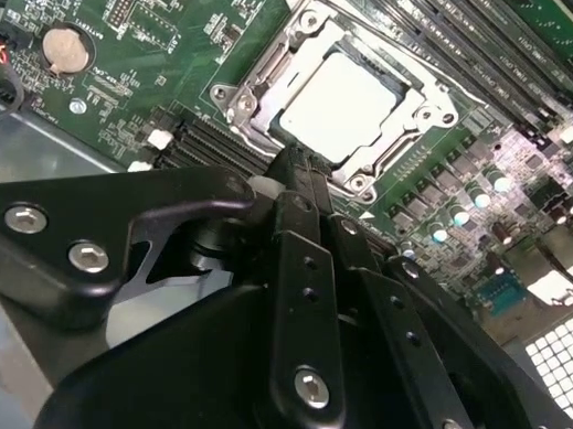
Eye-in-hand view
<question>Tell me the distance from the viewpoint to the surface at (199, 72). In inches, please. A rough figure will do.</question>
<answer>8 inches.</answer>
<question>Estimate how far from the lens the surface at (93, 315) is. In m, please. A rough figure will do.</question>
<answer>0.07 metres.</answer>
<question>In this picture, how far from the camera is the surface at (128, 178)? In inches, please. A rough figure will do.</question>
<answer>4 inches.</answer>
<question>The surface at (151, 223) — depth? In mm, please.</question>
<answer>87 millimetres.</answer>
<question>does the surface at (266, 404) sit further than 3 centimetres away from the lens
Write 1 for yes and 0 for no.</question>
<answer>1</answer>
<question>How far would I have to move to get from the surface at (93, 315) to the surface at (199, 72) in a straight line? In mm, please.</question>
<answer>152 millimetres.</answer>
